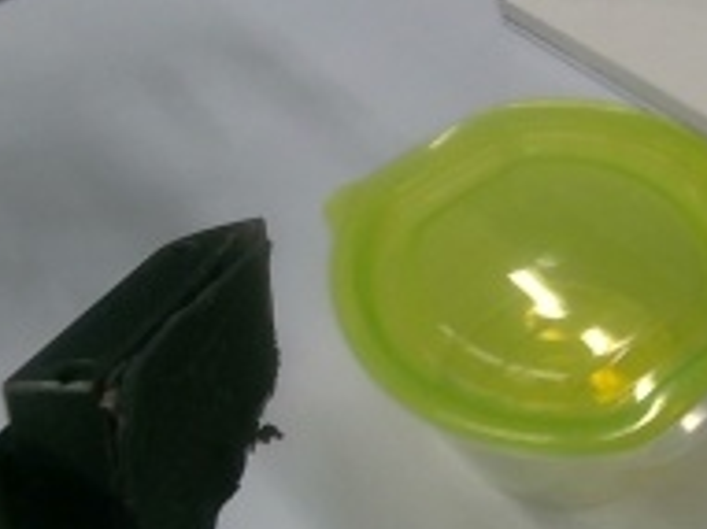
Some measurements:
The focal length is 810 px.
Question: Which one's further back, the spot at [457, 257] or the spot at [538, 12]?
Answer: the spot at [538, 12]

Question: what depth is the spot at [531, 220] at
Report lengths in centimeters. Roughly is fine.
Answer: 20 cm

Question: Relative to the camera, is the spot at [497, 482] farther off than the spot at [664, 83]?
Answer: no

Question: How far back from the lens is the spot at [172, 227] (centimeters)? Roughly is fine.
Answer: 31 cm

